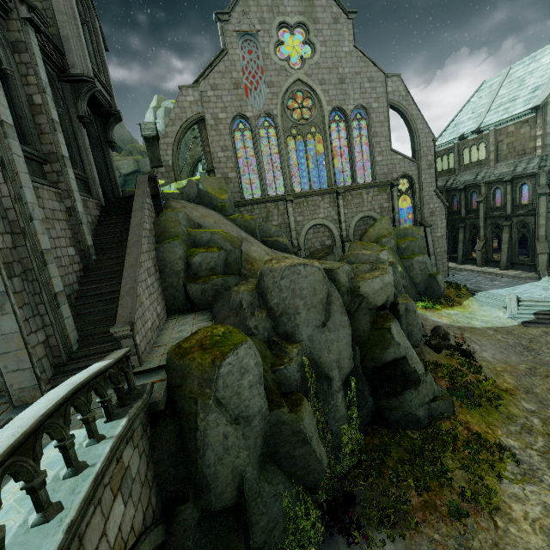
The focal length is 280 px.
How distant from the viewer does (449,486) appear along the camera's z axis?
30.9 ft

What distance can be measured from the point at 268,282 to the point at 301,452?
5.54m

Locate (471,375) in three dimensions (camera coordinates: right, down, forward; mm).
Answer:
(10103, 5195, 14148)

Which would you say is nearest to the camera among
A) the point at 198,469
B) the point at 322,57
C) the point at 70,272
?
the point at 198,469

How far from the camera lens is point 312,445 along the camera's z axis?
26.9 ft

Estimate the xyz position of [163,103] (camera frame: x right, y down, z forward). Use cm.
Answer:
(-1688, -2601, 4172)

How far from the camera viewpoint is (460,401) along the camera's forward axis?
497 inches

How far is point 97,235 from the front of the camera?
12453 millimetres

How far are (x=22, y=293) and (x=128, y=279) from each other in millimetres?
2691

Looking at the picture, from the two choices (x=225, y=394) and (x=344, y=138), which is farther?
(x=344, y=138)

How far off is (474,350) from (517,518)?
971 cm

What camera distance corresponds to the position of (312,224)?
2525cm

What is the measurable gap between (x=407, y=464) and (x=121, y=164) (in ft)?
155

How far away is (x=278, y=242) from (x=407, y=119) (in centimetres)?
1838

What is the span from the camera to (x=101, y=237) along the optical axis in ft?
40.3

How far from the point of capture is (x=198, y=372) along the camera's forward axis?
272 inches

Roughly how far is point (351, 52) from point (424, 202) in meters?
15.2

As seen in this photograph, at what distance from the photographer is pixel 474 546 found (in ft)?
26.0

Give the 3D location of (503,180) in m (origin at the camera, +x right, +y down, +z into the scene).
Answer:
(22.09, -9.19, 26.62)

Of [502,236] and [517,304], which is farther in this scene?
[502,236]

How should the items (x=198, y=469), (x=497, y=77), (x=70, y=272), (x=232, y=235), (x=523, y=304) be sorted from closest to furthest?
1. (x=198, y=469)
2. (x=70, y=272)
3. (x=232, y=235)
4. (x=523, y=304)
5. (x=497, y=77)

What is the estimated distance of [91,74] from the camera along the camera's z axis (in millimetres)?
13180

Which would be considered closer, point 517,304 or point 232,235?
point 232,235
